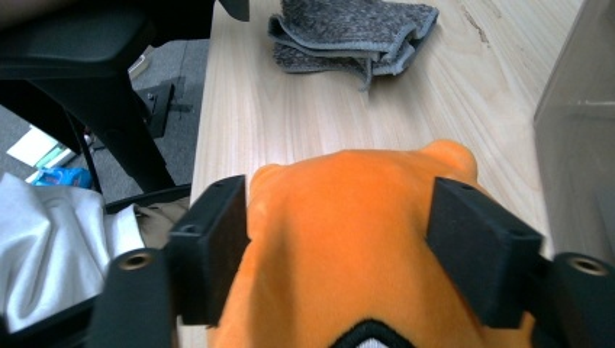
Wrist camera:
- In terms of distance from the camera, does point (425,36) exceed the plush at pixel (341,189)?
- yes
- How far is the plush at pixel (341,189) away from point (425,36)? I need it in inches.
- 9.2 in
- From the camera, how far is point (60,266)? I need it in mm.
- 258 mm
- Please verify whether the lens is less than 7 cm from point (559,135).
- no
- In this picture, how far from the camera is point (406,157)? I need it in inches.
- 4.6 in
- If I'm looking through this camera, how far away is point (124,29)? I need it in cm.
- 29.6 cm
